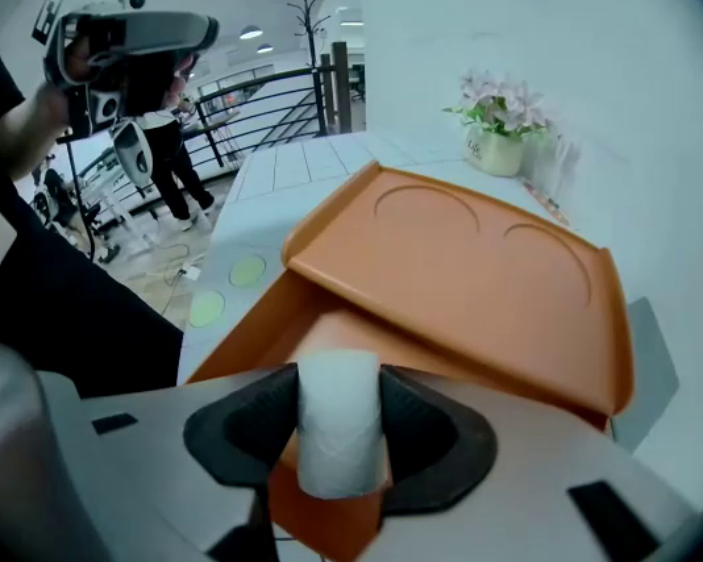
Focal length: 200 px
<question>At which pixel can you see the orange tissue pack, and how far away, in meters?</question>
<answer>not visible</answer>
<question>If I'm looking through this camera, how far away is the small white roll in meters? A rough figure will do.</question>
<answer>0.08</answer>
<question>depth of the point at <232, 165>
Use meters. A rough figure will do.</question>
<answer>1.71</answer>
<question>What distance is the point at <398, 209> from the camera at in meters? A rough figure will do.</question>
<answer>0.15</answer>
